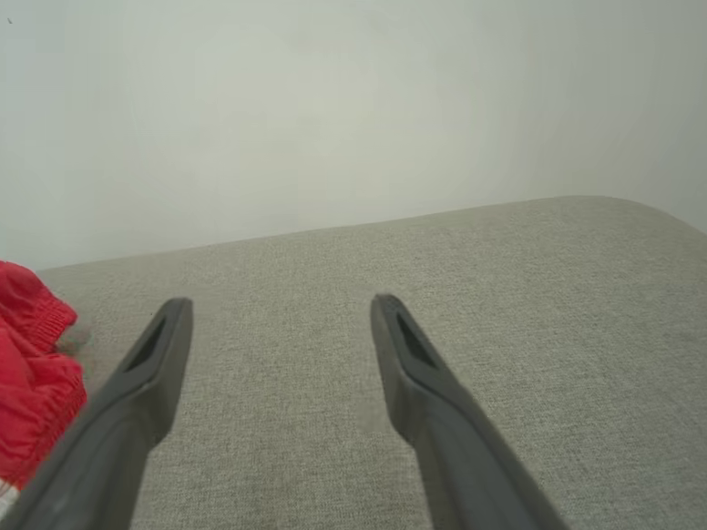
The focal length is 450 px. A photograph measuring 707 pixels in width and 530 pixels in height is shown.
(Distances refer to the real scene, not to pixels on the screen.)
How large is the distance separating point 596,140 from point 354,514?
1.822 ft

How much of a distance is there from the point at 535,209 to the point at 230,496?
37.0 cm

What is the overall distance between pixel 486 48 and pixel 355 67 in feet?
0.476

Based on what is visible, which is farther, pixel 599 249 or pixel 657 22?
pixel 657 22

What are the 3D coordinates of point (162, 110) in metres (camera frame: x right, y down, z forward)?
(-0.228, -0.186, 0.527)

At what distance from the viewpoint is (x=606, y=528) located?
6.74 inches

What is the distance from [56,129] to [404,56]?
0.426 meters

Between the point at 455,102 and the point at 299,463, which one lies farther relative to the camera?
the point at 455,102

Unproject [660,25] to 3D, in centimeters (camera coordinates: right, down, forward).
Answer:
(33.0, -25.8, 53.0)

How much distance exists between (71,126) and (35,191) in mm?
105

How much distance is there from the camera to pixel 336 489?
0.617 feet

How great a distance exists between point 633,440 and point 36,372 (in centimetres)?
27.9

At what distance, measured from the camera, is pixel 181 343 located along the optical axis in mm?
94

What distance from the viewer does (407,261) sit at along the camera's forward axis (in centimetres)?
35.4

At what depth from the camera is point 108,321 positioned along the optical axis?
1.007 feet

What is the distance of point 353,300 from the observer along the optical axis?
0.307m

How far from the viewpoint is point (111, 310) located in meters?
0.322

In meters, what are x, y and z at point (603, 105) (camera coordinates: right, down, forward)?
(0.288, -0.184, 0.565)

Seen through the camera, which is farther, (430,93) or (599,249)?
(430,93)

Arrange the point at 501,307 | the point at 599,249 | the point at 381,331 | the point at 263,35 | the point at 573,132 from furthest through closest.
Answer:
1. the point at 573,132
2. the point at 263,35
3. the point at 599,249
4. the point at 501,307
5. the point at 381,331

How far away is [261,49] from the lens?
1.680ft

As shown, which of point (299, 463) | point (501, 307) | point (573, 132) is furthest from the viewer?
point (573, 132)

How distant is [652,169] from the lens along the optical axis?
60.1 cm
